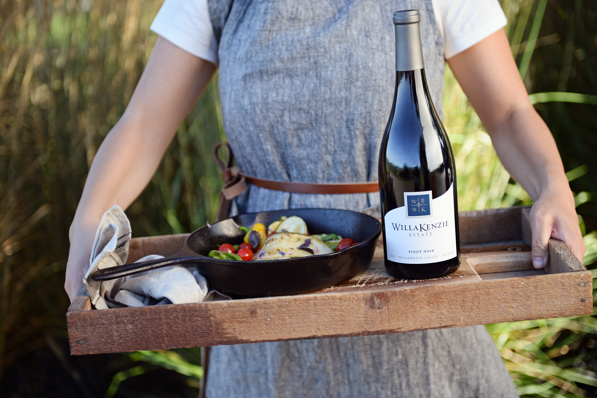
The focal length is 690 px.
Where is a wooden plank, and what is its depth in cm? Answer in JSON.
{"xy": [328, 314], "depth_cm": 72.4}
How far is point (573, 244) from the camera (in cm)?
79.0
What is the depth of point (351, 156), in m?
1.002
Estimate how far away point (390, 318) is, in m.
0.728
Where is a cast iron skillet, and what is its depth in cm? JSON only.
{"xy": [273, 268], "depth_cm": 74.4}
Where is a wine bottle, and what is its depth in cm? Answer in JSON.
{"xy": [417, 172], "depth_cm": 78.8}
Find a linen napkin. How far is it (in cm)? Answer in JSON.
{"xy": [143, 281], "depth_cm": 78.4}
